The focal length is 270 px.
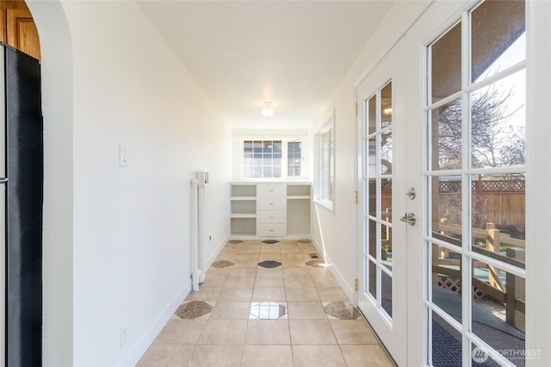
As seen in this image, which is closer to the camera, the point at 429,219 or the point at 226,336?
the point at 429,219

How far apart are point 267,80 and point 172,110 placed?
1.14m

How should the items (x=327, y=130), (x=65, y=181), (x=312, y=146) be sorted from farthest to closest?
(x=312, y=146) → (x=327, y=130) → (x=65, y=181)

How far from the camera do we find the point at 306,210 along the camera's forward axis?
552 cm

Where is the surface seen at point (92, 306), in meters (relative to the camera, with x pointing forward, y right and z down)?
(1.27, -0.87, 0.59)

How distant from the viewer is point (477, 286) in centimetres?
104

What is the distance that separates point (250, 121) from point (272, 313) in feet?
11.4

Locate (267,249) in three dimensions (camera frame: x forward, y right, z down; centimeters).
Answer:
(451, -14, 112)

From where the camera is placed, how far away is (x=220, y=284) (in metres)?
2.94

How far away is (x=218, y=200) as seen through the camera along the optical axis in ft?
13.9

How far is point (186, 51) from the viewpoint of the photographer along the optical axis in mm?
2234

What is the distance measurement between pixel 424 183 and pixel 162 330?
2086mm

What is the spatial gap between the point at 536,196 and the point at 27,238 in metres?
1.85

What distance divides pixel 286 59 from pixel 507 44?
1785 millimetres

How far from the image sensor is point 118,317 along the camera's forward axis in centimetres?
149

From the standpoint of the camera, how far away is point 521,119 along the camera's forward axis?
854mm

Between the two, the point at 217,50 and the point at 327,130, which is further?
the point at 327,130

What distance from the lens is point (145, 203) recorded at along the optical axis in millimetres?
1786

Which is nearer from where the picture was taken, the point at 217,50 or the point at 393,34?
the point at 393,34

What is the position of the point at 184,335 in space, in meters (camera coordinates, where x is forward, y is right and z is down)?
(1.97, -0.67, 1.13)

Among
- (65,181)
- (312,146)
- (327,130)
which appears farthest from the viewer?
(312,146)

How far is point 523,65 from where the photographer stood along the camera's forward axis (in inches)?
32.5

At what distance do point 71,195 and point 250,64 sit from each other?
191 cm
